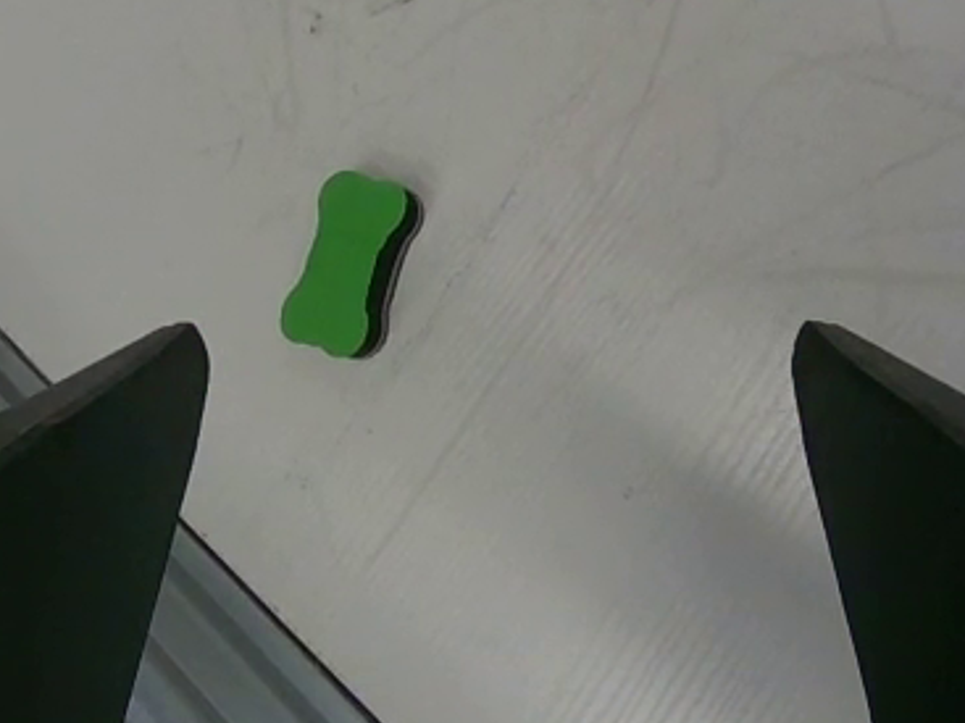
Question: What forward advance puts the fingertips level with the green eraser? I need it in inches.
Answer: 5.9

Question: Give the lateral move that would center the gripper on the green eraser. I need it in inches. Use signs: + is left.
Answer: 2.6

